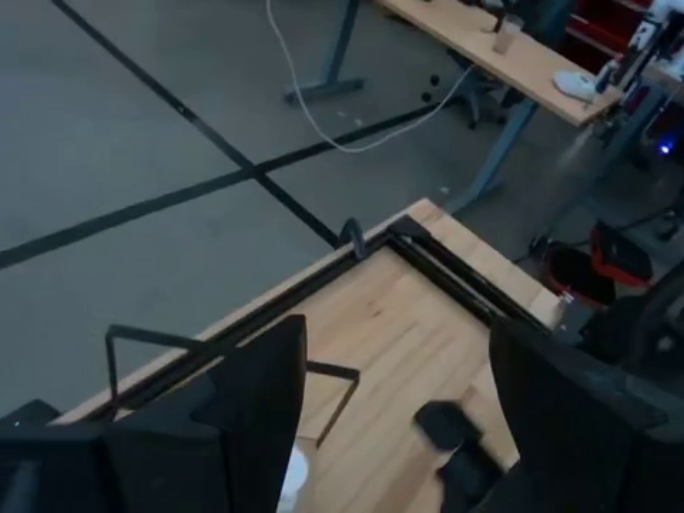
Now find how far the spot at pixel (446,436) is from the spot at pixel (217,151). Report lengths in m. Leave out the unit.
2.2
Which one is more distant from the lens: the spot at pixel (395,66) or the spot at pixel (446,436)?
spot at pixel (395,66)
Who is nearer to the camera, the spot at pixel (234,449) or the spot at pixel (583,44)?
spot at pixel (234,449)
Tell which is farther away: the spot at pixel (488,208) or the spot at pixel (237,382).
spot at pixel (488,208)
What's the distance to the spot at pixel (217,151) from the camera position? Report lengths in m. Leave out the unit.
2.3
